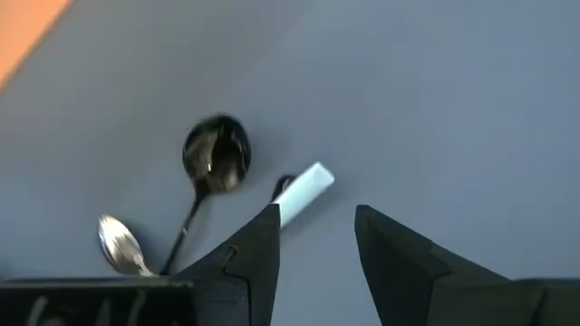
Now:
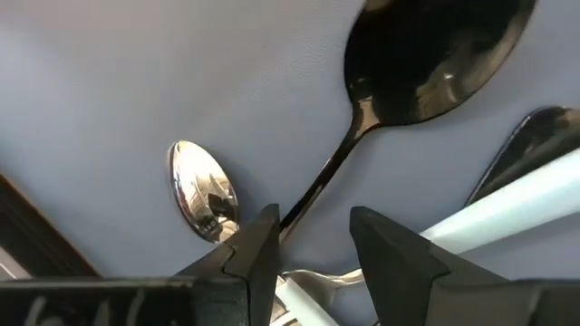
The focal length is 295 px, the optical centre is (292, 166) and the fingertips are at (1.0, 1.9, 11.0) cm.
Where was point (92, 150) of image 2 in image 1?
[38, 224]
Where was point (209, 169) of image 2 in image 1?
[123, 230]
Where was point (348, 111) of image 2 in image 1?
[193, 189]
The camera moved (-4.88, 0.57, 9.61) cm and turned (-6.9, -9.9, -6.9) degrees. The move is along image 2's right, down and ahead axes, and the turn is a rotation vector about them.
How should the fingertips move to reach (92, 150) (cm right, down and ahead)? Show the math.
In image 1: (38, 224)
Lens distortion: small, but the shift is too small to rely on once the turn is undone
Estimated depth ≈ 13.2 cm
Right of the camera ≈ -9.1 cm
Down from the camera ≈ -0.7 cm
From the fingertips = (right, down, depth) - fingertips = (-9.1, -0.7, 13.2) - (1.0, 1.9, 11.0) = (-10.1, -2.6, 2.2) cm
Is that point where the fingertips would close? no
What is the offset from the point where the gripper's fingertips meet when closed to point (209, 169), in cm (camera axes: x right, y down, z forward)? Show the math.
In image 1: (123, 230)
Lens distortion: small, but the shift is too small to rely on once the turn is undone
Estimated depth ≈ 11.7 cm
Right of the camera = (x - centre x) · depth / focal length = (209 - 292) · 11.7 / 295 = -3.3 cm
Down from the camera = (y - centre y) · depth / focal length = (169 - 166) · 11.7 / 295 = 0.1 cm
From the fingertips = (right, down, depth) - fingertips = (-3.3, 0.1, 11.7) - (1.0, 1.9, 11.0) = (-4.3, -1.8, 0.7) cm
Is that point where the fingertips would close? maybe
